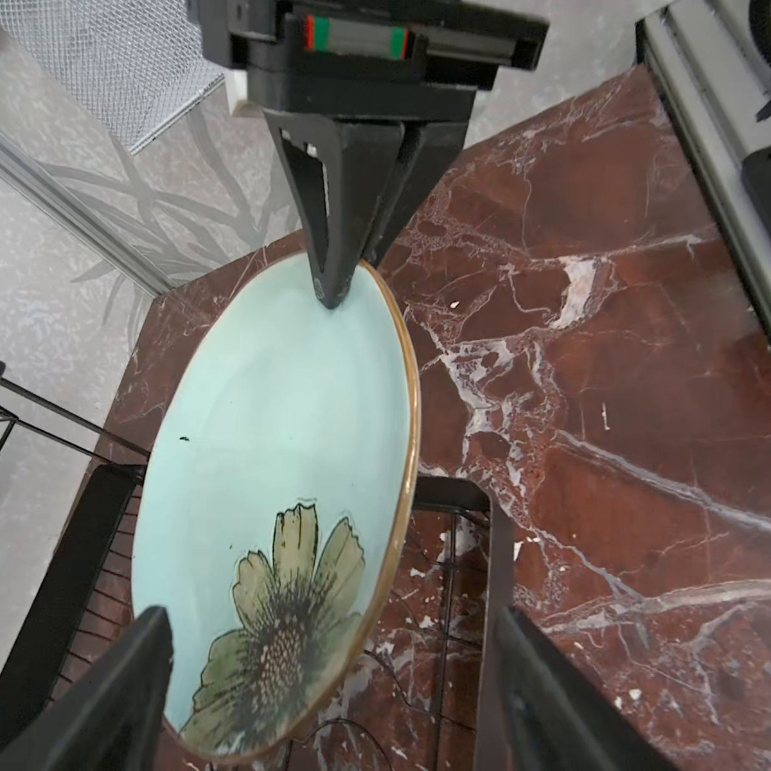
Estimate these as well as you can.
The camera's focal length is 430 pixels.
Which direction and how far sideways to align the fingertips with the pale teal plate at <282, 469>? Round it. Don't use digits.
Left by two centimetres.
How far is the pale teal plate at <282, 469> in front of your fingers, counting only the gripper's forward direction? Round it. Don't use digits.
Ten centimetres.
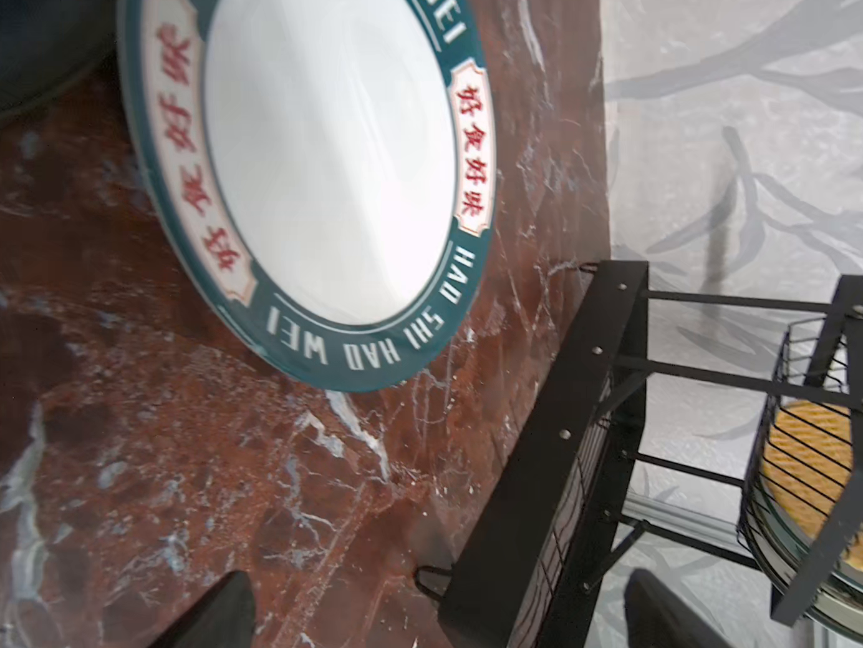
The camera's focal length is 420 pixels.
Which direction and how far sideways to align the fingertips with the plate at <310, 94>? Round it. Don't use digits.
Left by five centimetres.
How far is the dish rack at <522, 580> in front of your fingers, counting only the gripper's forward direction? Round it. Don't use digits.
Twelve centimetres.
